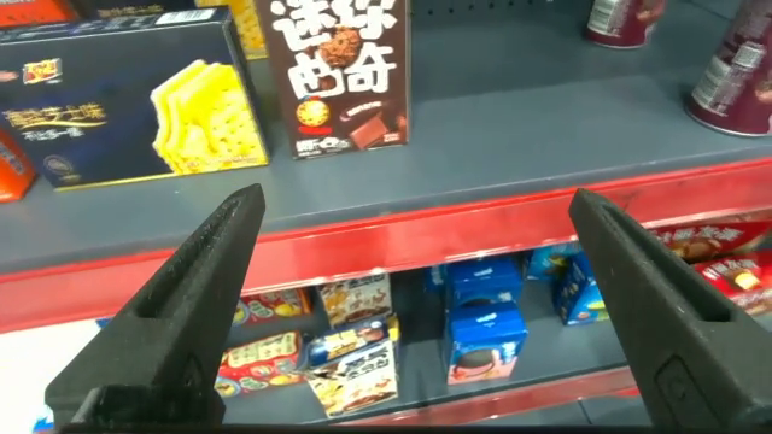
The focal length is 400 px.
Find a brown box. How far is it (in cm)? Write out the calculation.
Location: (335, 41)
Opposite edges: (275, 78), (408, 78)
Size in pixels = 408 − 275 = 133 px
Real size ≈ 8.8 cm
Distance = focal length × real size ÷ size in pixels = 400 × 8.8 ÷ 133 = 26.5 cm
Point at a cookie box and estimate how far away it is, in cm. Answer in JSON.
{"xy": [486, 336], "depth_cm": 49.7}
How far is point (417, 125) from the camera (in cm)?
33.2
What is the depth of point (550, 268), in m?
0.668
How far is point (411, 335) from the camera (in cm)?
62.3
